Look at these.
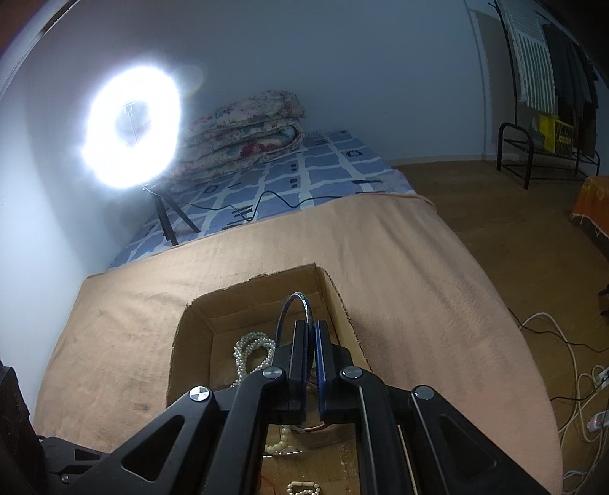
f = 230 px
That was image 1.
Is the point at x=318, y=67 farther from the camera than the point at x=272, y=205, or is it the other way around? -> the point at x=318, y=67
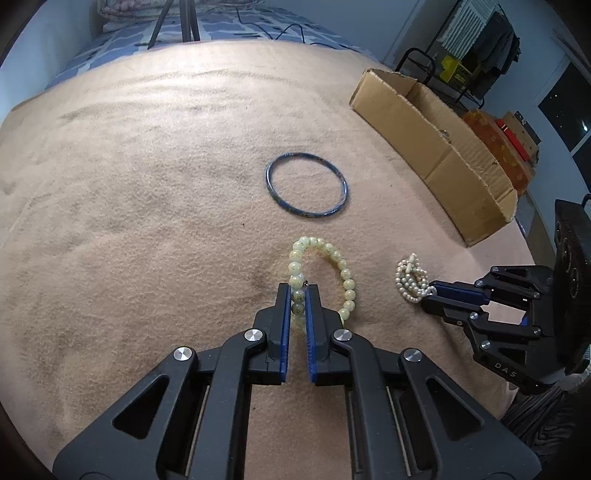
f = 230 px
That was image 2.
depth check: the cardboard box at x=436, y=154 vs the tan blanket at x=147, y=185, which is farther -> the cardboard box
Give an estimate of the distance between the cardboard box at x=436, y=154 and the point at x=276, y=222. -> approximately 19.0 centimeters
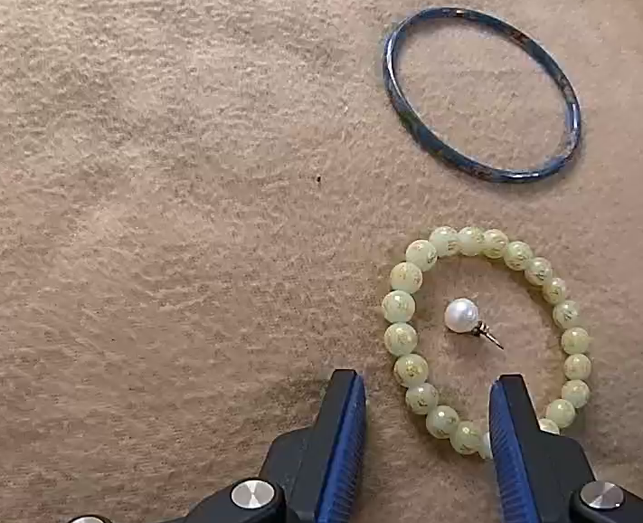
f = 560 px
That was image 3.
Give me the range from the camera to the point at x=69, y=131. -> approximately 13.1 centimeters
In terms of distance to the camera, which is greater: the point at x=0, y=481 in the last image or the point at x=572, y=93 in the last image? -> the point at x=572, y=93 in the last image
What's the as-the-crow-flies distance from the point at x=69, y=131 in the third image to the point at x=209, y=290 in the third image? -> approximately 5.6 centimeters
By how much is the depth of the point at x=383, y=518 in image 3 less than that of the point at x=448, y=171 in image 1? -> 115.2 centimeters
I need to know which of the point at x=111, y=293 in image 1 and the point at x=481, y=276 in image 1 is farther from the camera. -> the point at x=111, y=293 in image 1
